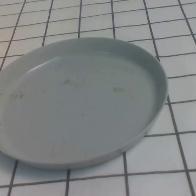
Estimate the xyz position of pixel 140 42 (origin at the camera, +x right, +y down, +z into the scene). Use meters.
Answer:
(0.058, -0.076, 0.451)

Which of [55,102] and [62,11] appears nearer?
[55,102]

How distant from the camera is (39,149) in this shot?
31.9 cm

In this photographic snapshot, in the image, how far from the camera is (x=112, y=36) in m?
0.476

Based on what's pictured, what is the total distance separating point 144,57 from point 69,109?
4.40 inches

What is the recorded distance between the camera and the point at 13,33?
52.3 cm

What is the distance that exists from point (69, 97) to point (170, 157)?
0.438ft

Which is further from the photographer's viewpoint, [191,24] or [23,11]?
[23,11]

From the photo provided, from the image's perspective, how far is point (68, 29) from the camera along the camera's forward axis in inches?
20.07

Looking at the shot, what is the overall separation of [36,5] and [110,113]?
13.02 inches

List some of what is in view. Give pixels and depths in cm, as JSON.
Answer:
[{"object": "grey plate", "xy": [76, 101], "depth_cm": 36.5}]

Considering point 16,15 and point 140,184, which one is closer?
point 140,184

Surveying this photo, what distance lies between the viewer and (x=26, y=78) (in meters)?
0.409

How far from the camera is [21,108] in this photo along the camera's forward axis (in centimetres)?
36.9

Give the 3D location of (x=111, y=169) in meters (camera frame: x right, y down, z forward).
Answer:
(0.012, 0.065, 0.297)

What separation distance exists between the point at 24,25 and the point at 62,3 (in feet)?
0.288

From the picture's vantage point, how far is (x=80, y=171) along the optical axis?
0.299 meters

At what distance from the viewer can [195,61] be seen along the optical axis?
0.403 metres
